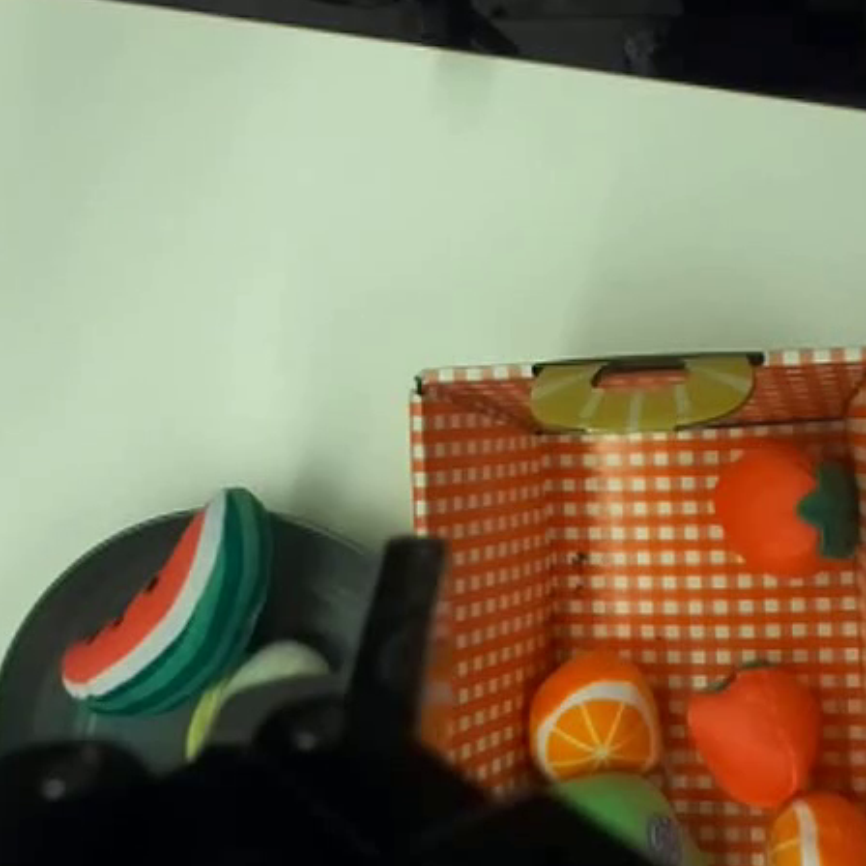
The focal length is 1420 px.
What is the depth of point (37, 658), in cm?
66.0
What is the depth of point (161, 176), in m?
0.670
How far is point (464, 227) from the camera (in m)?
0.636
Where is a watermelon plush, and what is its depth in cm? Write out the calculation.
Location: (163, 654)
Endpoints: (100, 712), (270, 532)
Apparent size = √((270 - 100)² + (712 - 532)²) = 248 px
Actual size ≈ 10.5 cm
Distance = focal length × actual size / apparent size = 1420 × 10.5 / 248 = 60.1 cm
